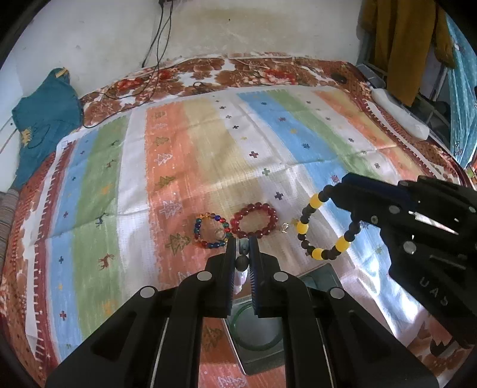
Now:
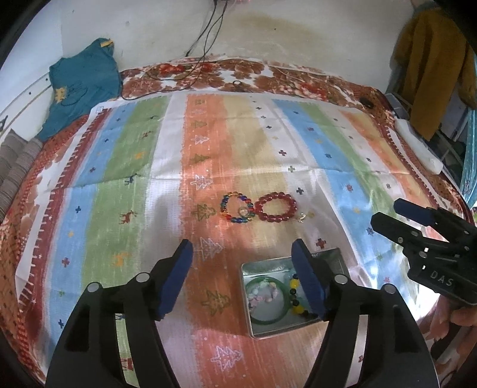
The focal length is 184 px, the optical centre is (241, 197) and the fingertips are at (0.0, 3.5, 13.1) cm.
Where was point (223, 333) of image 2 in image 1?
[222, 364]
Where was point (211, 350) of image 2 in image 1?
[214, 382]
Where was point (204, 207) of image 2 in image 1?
[177, 237]
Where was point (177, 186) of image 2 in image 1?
[147, 218]
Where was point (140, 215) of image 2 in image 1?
[117, 258]
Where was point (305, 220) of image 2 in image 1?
[289, 230]
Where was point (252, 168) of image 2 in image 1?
[222, 180]
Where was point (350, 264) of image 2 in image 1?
[346, 270]
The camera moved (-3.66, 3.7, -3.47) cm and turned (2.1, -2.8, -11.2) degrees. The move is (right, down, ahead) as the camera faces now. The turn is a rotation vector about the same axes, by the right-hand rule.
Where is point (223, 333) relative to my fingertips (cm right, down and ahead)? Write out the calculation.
Match in image 1: (222, 364)
Lens distortion: too large to triangulate
Depth ≈ 19.0 cm
Right of the camera ≈ -2.4 cm
Down from the camera ≈ 17.8 cm
Offset = (right, down, depth) - fingertips = (-2.4, 17.8, 19.0) - (0.0, 3.5, 13.1) = (-2.4, 14.3, 5.9) cm
Would the fingertips close on that exact spot? no
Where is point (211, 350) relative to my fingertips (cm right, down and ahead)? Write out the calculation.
Match in image 1: (214, 382)
Lens distortion: too large to triangulate
Depth ≈ 17.1 cm
Right of the camera ≈ -3.8 cm
Down from the camera ≈ 19.6 cm
Offset = (right, down, depth) - fingertips = (-3.8, 19.6, 17.1) - (0.0, 3.5, 13.1) = (-3.8, 16.1, 4.0) cm
Would the fingertips close on that exact spot? no
